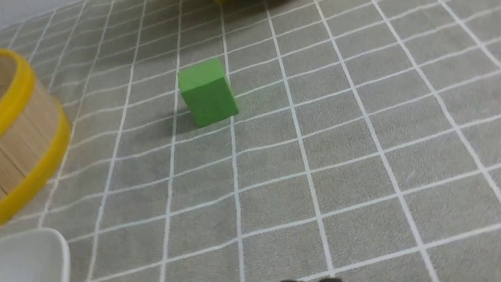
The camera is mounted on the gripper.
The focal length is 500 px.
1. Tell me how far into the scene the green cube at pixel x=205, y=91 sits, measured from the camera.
0.387 meters.
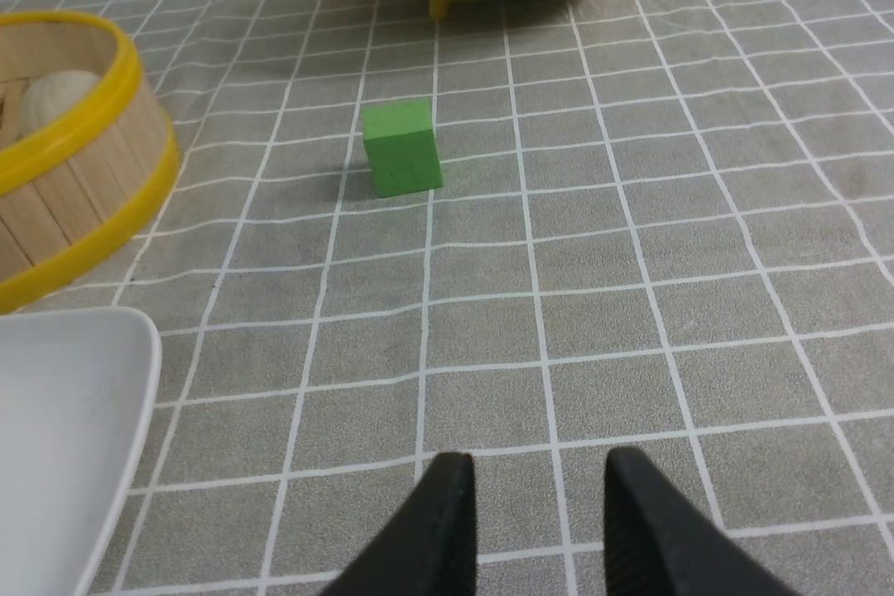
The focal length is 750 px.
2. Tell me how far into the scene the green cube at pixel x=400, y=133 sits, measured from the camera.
0.380 meters.
